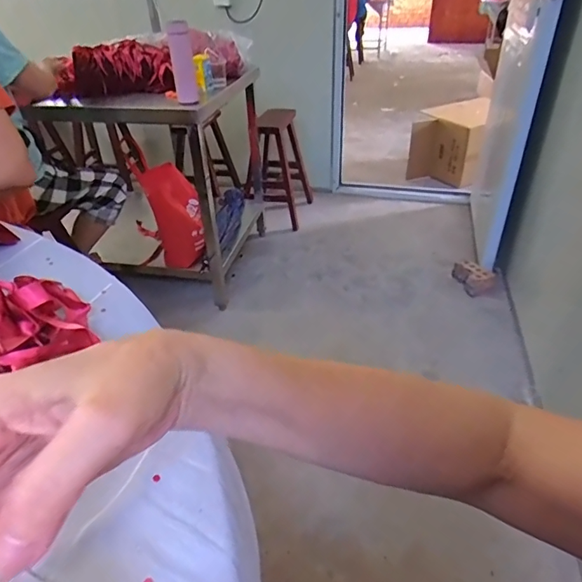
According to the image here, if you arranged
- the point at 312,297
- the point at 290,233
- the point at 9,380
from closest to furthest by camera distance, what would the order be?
the point at 9,380, the point at 312,297, the point at 290,233

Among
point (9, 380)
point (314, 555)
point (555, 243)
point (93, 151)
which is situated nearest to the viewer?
point (9, 380)

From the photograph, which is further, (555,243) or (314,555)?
(555,243)

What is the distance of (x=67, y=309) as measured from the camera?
1.593ft

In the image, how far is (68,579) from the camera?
0.898ft

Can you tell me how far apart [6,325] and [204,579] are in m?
0.276

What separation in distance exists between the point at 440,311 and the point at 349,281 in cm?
40.8

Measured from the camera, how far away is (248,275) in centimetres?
215.7

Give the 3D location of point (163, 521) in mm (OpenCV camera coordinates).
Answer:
(-83, 151, 303)

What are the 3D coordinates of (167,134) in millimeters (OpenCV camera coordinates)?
(-631, -800, 2375)

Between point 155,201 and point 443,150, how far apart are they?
1.782m

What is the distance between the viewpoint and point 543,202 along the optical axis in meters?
1.133

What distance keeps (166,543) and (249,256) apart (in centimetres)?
195.7

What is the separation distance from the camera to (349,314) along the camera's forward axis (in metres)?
1.948

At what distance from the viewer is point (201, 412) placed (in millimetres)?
227

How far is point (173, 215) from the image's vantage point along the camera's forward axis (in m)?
1.669

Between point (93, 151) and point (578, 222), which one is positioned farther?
point (93, 151)

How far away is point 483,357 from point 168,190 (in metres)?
1.326

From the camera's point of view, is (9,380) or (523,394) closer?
(9,380)

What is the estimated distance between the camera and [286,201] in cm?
226.3

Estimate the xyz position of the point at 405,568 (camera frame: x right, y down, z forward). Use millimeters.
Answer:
(257, 624, 1047)

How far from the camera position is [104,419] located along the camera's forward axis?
16.1 cm

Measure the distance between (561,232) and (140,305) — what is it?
110.0 cm
